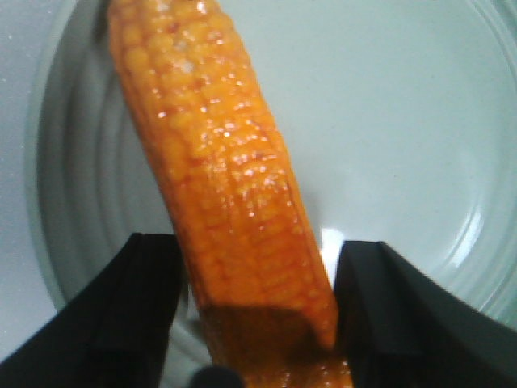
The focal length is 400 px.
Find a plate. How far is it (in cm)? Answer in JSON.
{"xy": [392, 94], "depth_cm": 14.8}
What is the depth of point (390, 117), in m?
0.149
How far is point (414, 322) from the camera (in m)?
0.084
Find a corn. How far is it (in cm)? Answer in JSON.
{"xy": [218, 155], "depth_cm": 9.4}
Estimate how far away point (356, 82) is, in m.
0.145
